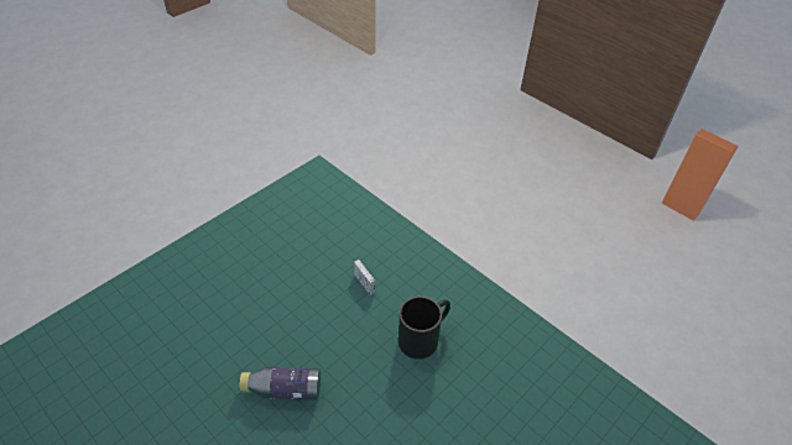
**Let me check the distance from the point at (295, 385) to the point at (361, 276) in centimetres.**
26 cm

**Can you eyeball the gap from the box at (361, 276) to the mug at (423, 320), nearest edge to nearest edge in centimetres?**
10 cm

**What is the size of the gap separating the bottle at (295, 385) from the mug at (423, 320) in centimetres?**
15 cm

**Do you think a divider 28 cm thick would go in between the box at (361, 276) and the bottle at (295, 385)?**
no

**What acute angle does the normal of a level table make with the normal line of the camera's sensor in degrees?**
43 degrees

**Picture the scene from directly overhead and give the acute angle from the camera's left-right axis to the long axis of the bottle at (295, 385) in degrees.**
2 degrees

